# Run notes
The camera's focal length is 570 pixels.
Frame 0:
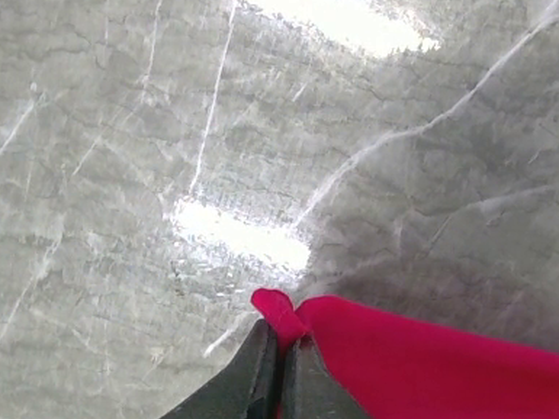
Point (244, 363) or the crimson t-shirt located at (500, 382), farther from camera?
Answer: The crimson t-shirt located at (500, 382).
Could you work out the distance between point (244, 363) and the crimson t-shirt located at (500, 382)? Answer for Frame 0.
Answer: 0.101 m.
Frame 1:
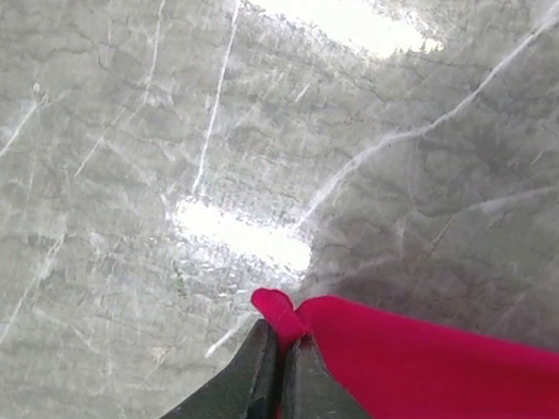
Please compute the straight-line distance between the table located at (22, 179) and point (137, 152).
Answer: 0.044 m.
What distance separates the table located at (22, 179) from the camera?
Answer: 0.202 m.
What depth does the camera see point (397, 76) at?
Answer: 0.170 m.
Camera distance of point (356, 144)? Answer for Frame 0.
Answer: 0.176 m.
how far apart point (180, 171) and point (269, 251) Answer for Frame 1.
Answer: 0.039 m.
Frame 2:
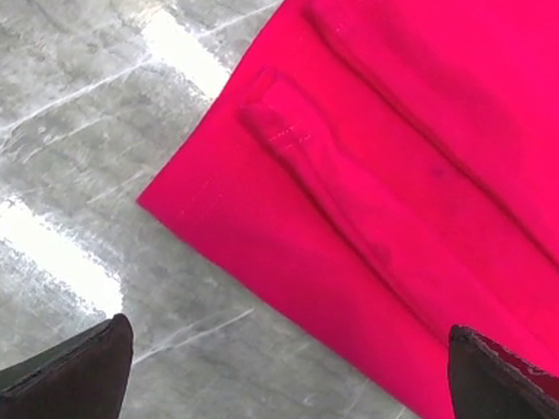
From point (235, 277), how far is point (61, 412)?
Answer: 0.130 m.
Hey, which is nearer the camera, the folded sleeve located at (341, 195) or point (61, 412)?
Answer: Point (61, 412).
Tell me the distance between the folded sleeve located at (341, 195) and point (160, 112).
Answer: 0.079 m.
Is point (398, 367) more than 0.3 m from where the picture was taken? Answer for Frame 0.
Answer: No.
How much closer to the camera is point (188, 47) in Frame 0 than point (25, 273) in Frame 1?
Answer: 0.029 m.
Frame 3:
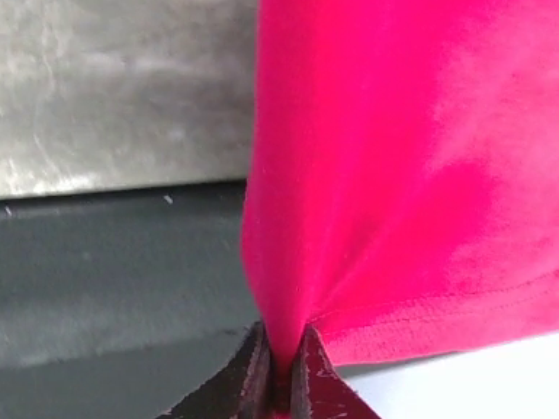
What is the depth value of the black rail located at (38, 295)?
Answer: 0.173 m.
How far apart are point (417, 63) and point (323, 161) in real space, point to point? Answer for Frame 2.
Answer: 0.056 m.
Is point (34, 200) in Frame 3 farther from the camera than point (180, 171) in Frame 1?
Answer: No.
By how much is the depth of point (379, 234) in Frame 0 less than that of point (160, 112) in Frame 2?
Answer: 0.049 m.
